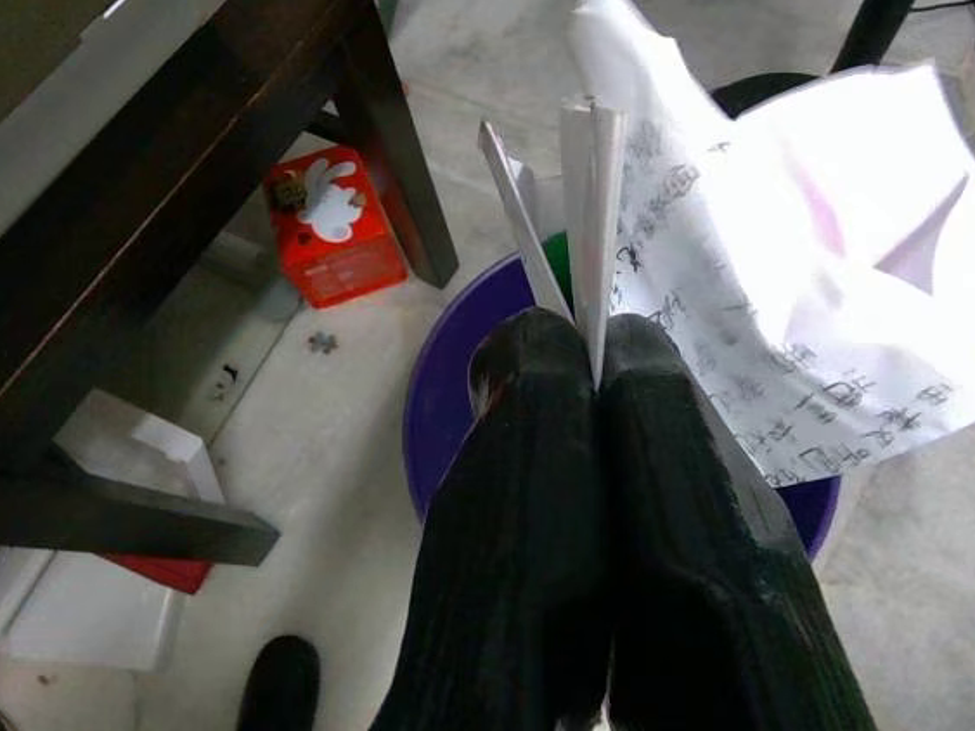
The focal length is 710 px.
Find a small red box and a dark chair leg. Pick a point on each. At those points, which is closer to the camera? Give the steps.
Small red box: at (336, 245), depth ≈ 71.6 cm
Dark chair leg: at (374, 115), depth ≈ 51.9 cm
Compare the depths: 51.9 < 71.6
Answer: dark chair leg
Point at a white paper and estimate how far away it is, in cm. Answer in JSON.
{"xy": [809, 241], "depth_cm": 11.6}
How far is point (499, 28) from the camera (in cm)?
92.6
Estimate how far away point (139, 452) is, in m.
0.611
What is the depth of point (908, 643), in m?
0.664
